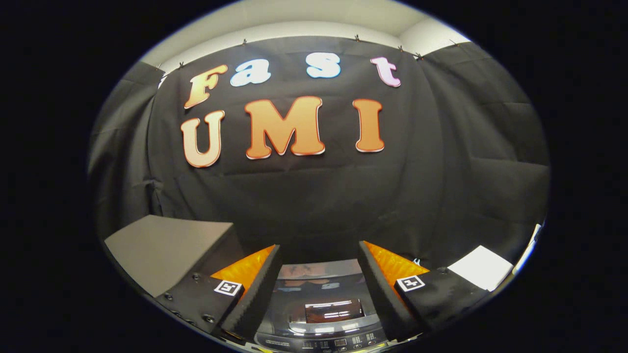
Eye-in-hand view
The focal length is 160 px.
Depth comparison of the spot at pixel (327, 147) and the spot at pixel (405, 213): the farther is the spot at pixel (405, 213).
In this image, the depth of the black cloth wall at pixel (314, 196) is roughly 78 centimetres.
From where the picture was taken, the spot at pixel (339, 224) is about 82 centimetres away.
